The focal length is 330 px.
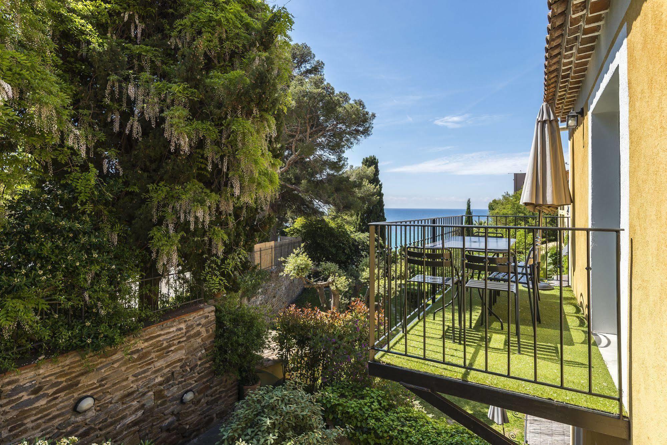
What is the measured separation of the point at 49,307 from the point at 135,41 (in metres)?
4.08

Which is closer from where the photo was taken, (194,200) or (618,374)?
(618,374)

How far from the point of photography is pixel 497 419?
15.7 feet

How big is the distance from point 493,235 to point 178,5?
271 inches

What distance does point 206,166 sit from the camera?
5.17 meters

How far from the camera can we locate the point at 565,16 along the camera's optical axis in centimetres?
303

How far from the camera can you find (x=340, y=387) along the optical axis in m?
5.11

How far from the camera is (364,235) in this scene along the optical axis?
15.2 metres

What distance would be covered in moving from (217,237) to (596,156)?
4.97 meters

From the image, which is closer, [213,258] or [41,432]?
[41,432]

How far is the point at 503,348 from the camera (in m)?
3.19

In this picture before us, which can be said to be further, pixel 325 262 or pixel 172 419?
pixel 325 262

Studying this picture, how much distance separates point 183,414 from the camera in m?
5.16

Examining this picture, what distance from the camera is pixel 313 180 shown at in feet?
43.4

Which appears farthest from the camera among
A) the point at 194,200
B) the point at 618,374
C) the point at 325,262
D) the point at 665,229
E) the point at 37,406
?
the point at 325,262

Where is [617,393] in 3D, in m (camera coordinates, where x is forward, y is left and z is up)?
(2.26, -1.93, -1.16)

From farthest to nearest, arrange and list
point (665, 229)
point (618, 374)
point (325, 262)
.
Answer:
point (325, 262) → point (618, 374) → point (665, 229)

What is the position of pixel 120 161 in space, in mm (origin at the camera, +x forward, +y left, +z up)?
(4750, 3033, 864)

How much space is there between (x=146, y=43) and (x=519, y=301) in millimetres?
6731

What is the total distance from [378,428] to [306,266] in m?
5.62

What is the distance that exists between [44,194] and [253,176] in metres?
2.60

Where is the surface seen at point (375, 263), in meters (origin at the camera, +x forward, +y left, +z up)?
(3.60, -0.46, -0.45)

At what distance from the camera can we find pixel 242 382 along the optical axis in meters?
6.14
